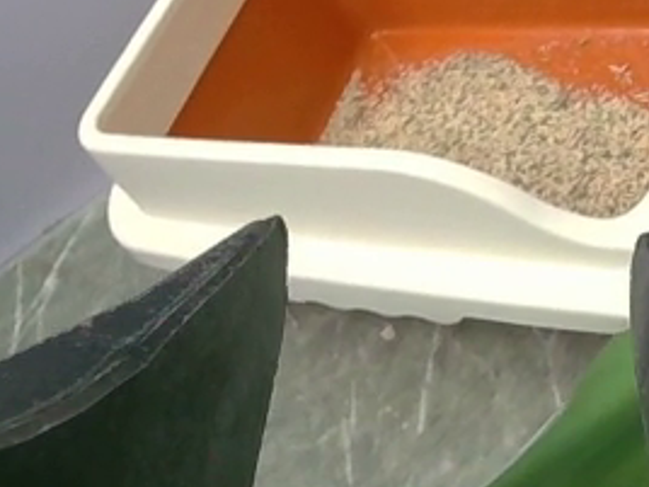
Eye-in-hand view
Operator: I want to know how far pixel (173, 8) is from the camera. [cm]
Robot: About 56.5 centimeters.
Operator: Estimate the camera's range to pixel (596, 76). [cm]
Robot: About 58.7 centimeters.
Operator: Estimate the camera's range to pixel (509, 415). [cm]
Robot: About 50.8 centimeters.
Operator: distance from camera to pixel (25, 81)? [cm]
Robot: About 72.0 centimeters.
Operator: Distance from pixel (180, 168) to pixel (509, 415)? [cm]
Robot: About 21.4 centimeters.
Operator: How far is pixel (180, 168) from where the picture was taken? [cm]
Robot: About 49.2 centimeters.
